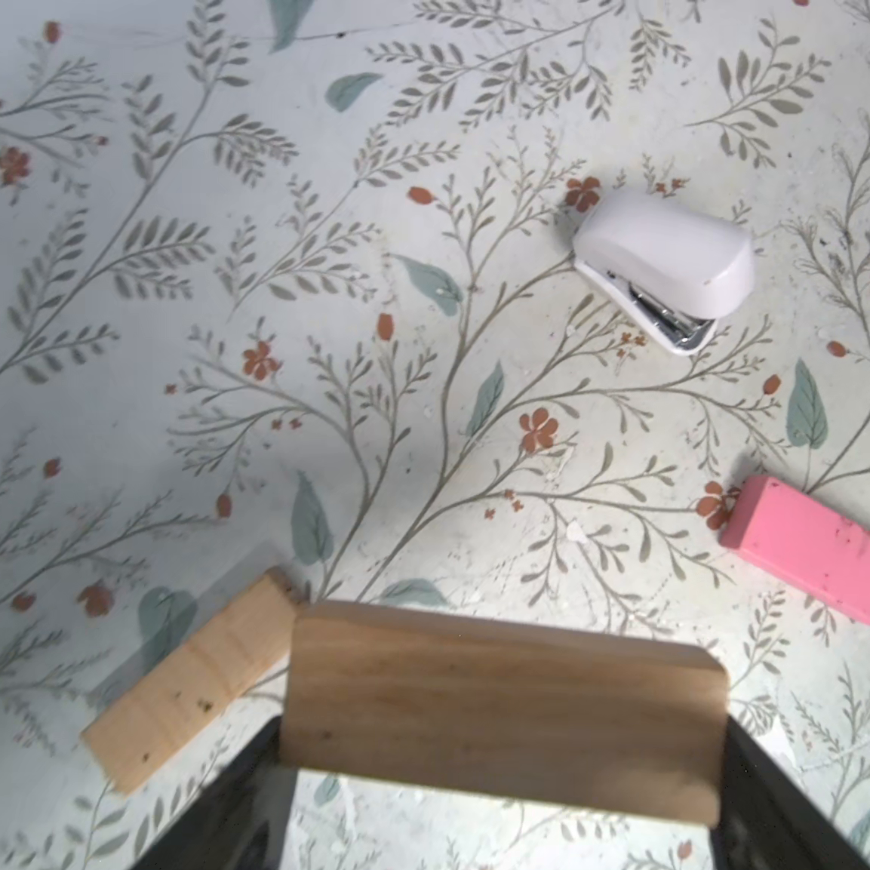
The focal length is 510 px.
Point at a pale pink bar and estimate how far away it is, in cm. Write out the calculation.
Position in the image: (790, 536)
Opposite edges: (797, 587), (837, 514)
Size in pixels = √((837 − 797)² + (587 − 514)²) = 83 px
Physical size ≈ 2.9 cm
Depth = focal length × physical size ÷ size in pixels = 510 × 2.9 ÷ 83 = 17.8 cm
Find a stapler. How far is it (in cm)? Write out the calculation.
Position in the image: (669, 259)
Opposite edges: (602, 199), (731, 312)
Size in pixels = √((731 − 602)² + (312 − 199)²) = 171 px
Physical size ≈ 5.6 cm
Depth = focal length × physical size ÷ size in pixels = 510 × 5.6 ÷ 171 = 16.7 cm
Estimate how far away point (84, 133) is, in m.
0.191
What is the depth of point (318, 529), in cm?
18.6
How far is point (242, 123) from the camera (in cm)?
19.6
